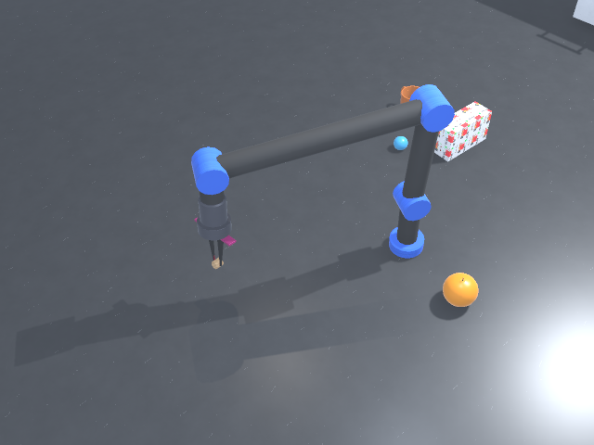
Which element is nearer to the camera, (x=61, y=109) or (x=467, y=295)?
(x=467, y=295)

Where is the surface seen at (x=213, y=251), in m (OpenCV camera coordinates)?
(-0.198, 0.069, 1.347)

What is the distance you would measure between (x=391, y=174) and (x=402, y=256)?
315 millimetres

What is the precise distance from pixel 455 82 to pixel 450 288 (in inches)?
36.24

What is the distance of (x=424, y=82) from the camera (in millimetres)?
1994

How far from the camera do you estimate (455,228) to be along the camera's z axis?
1542 mm

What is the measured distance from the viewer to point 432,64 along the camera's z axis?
2062mm

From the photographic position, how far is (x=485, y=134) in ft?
5.775

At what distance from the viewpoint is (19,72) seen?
86.60 inches

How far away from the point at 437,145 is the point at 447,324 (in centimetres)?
60.2

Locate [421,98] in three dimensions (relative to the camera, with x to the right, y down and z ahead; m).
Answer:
(0.254, -0.252, 1.170)

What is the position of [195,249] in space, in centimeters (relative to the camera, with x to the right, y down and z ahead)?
(-27.5, 7.4, 154.8)

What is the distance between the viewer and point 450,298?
1.343 meters

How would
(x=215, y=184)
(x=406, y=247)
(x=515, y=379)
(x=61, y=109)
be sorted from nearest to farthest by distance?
(x=215, y=184) → (x=515, y=379) → (x=406, y=247) → (x=61, y=109)

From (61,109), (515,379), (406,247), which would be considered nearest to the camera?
(515,379)

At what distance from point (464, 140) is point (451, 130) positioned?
2.96 inches

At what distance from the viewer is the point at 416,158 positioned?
1.261m

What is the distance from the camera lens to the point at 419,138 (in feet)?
4.011

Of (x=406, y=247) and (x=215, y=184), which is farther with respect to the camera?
(x=406, y=247)

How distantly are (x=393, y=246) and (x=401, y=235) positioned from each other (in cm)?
4.2

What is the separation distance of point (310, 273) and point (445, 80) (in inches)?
37.14

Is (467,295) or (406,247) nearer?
(467,295)

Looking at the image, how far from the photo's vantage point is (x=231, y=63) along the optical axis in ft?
7.050
